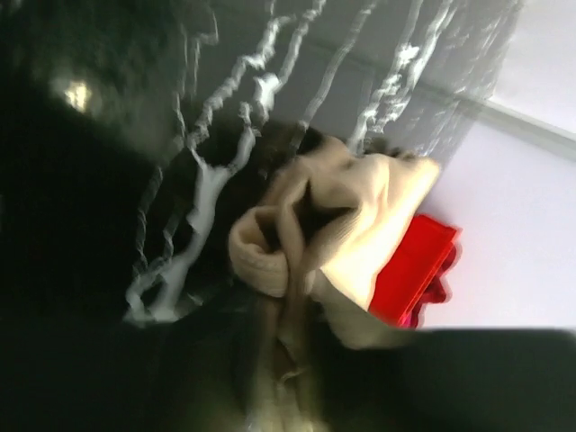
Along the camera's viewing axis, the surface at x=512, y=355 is 3.3 centimetres out.
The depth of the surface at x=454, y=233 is 53.5 centimetres.
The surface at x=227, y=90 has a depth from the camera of 8.2 centimetres.
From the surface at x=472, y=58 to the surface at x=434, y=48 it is 14.6 centimetres.
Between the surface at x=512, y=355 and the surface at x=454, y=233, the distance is 55.3 centimetres.
